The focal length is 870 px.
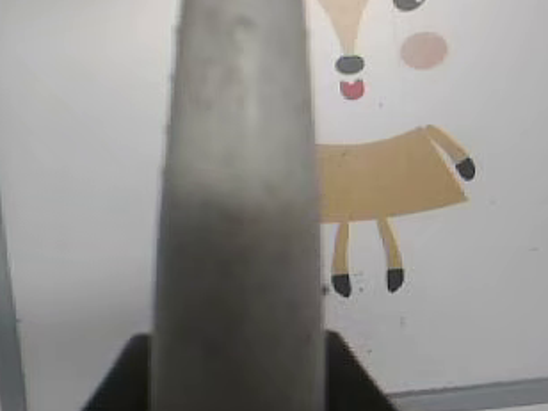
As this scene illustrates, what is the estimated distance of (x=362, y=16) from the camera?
25.5 cm

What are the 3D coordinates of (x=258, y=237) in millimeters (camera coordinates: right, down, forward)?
(-2, 3, 87)

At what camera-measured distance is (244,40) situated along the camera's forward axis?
8.9cm

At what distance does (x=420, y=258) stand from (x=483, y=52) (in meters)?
0.06

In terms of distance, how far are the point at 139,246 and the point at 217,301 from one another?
174mm

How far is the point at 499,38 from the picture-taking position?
257mm

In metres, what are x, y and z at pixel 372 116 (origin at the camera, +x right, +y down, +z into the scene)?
(0.029, -0.026, 0.257)

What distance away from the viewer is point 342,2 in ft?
0.84

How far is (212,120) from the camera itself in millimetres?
88

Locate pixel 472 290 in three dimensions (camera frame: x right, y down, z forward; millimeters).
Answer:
(59, 25, 262)

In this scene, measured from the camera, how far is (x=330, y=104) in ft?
0.84

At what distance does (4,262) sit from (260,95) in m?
0.19

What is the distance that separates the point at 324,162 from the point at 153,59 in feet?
0.19

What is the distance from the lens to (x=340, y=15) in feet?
0.84

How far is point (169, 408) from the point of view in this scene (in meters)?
0.09

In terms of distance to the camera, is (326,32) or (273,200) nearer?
(273,200)

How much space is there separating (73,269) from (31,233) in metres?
0.02

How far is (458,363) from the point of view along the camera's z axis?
263mm

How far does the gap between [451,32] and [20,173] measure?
0.13 metres

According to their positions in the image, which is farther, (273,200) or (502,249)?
(502,249)
